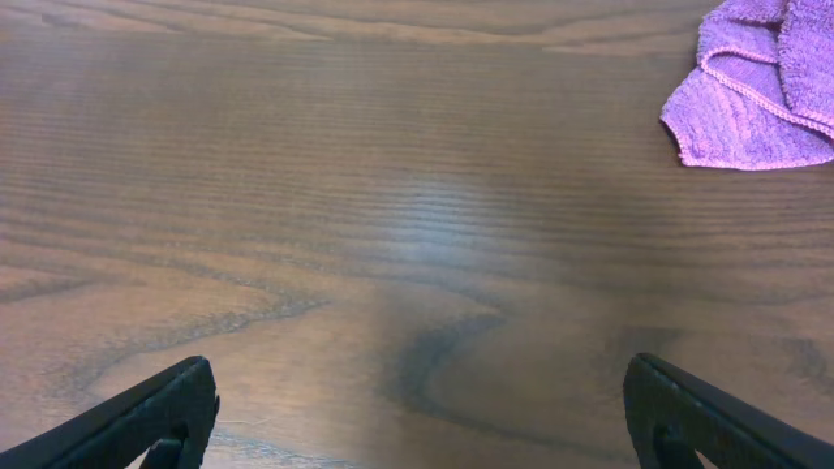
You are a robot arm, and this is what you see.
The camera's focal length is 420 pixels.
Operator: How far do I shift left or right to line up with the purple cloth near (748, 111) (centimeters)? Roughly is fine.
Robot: 19 cm right
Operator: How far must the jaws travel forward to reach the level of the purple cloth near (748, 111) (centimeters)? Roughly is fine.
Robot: 17 cm
